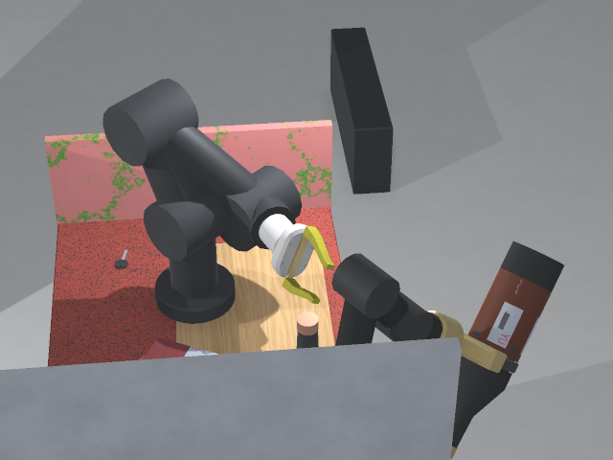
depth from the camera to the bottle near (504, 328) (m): 1.72
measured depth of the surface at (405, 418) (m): 1.40
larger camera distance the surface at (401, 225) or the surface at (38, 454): surface at (401, 225)
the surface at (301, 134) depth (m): 2.46
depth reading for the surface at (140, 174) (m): 2.48
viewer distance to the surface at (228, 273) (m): 2.28
